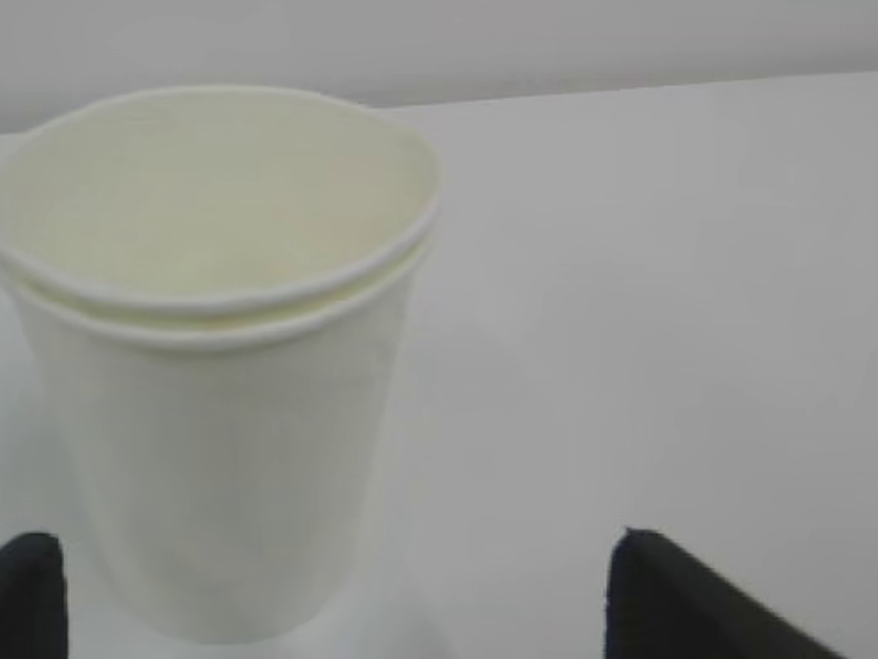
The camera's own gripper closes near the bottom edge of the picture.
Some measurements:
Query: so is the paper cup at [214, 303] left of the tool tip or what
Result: yes
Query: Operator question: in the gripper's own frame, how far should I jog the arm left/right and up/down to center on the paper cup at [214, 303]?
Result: left by 1.7 cm, then up by 4.1 cm
